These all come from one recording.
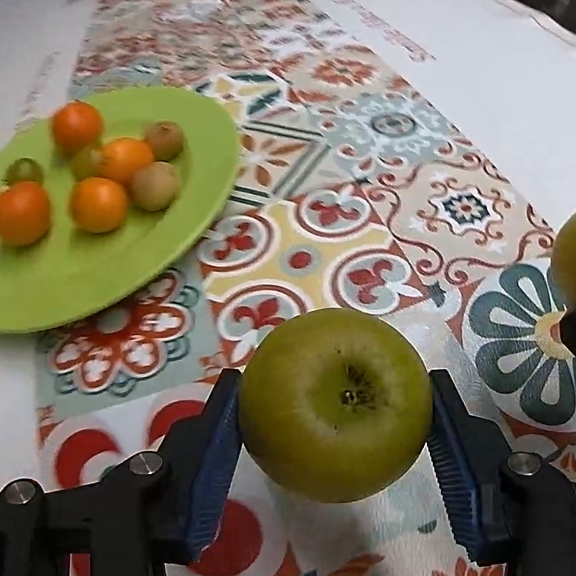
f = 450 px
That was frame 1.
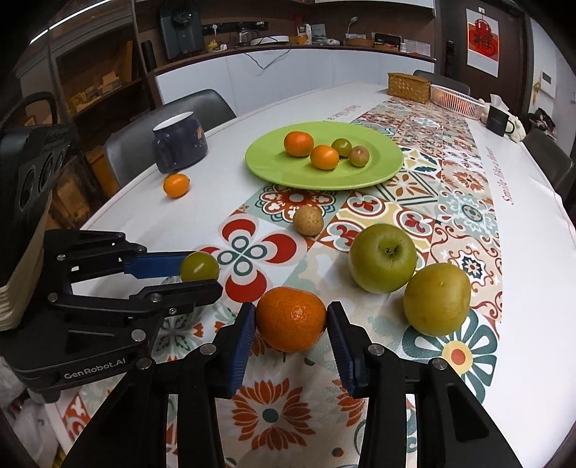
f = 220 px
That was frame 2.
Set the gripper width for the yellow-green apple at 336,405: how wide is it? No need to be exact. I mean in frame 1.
Approximately 5 centimeters
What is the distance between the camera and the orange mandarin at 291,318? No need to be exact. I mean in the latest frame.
Approximately 10 centimeters
